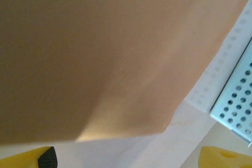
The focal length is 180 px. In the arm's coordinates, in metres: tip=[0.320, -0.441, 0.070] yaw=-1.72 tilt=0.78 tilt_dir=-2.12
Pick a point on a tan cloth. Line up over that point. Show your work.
Tan cloth: pixel (94, 53)
Where the gripper would land: (79, 107)
Error right in the image ~ 0.017 m
Error up in the image ~ 0.033 m
Image right, in the arm's axes = (cos(yaw), sin(yaw)) = (cos(-1.72), sin(-1.72)) = (-0.149, -0.989)
Image up, in the arm's axes = (-sin(yaw), cos(yaw)) = (0.989, -0.149)
Move = error right * image right + error up * image up = 0.017 * (-0.149, -0.989) + 0.033 * (0.989, -0.149) = (0.030, -0.022) m
New position = tip + move = (0.320, -0.441) + (0.030, -0.022) = (0.350, -0.463) m
Length of the move = sqrt(0.030**2 + (-0.022)**2) = 0.037 m
Lined up already (within 0.02 m)? 0.037 >= 0.02, so no
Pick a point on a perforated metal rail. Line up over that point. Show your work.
Perforated metal rail: pixel (246, 100)
Where the gripper would land: (79, 107)
Error right in the image ~ 0.268 m
Error up in the image ~ -0.142 m, after correcting for the viewing angle (in raw pixels, the point is above the landing spot)
Image right, in the arm's axes = (cos(yaw), sin(yaw)) = (cos(-1.72), sin(-1.72)) = (-0.149, -0.989)
Image up, in the arm's axes = (-sin(yaw), cos(yaw)) = (0.989, -0.149)
Move = error right * image right + error up * image up = 0.268 * (-0.149, -0.989) + (-0.142) * (0.989, -0.149) = (-0.180, -0.244) m
New position = tip + move = (0.320, -0.441) + (-0.180, -0.244) = (0.140, -0.685) m
Length of the move = sqrt((-0.180)**2 + (-0.244)**2) = 0.303 m
Lined up already (within 0.02 m)? 0.303 >= 0.02, so no
